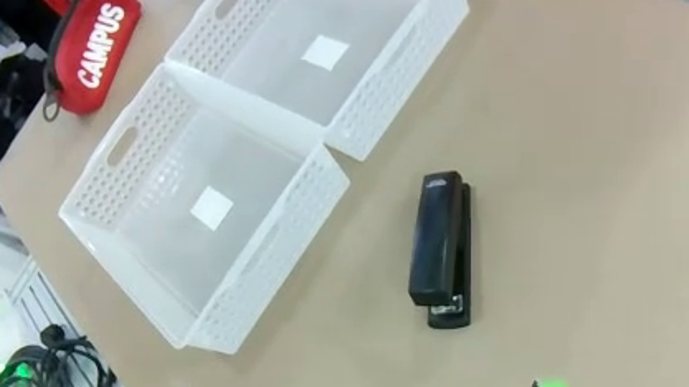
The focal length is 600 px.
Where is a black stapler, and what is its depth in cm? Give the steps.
Location: (441, 248)
Endpoints: (439, 172), (439, 328)
Size in pixels = 328 - 172 = 156 px
True size ~ 11.9 cm
Distance from the camera = focal length * true size / size in pixels = 600 * 11.9 / 156 = 45.8 cm
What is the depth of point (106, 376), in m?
0.784
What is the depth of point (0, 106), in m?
2.686
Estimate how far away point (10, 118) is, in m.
2.673
